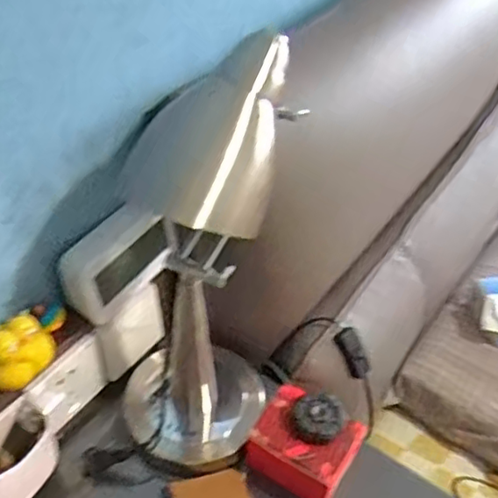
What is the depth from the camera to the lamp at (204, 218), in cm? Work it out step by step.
Edges: (255, 32), (190, 466)
Physical size across the line of sight: about 40.0 cm
Size in pixels = sqrt((255 - 190)^2 + (466 - 32)^2) = 439 px
Focal length: about 610 px
Distance from the camera = focal length * physical size / size in pixels = 610 * 40.0 / 439 = 55.6 cm
